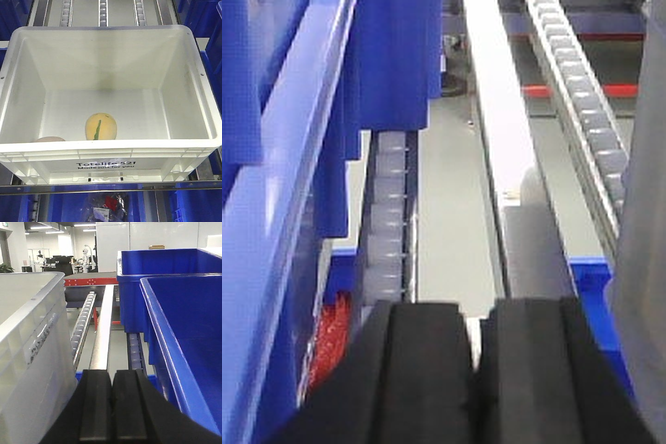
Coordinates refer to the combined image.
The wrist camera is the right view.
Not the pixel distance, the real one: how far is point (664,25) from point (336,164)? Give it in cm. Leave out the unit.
24.3

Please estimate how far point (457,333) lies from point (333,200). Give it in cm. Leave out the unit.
41.7

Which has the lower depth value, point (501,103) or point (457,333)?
point (457,333)

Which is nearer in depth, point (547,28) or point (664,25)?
point (664,25)

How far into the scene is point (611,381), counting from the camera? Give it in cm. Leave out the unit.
9.6

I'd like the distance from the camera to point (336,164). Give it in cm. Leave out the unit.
51.4

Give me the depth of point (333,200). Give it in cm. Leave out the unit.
51.9

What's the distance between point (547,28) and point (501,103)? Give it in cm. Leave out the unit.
35.6

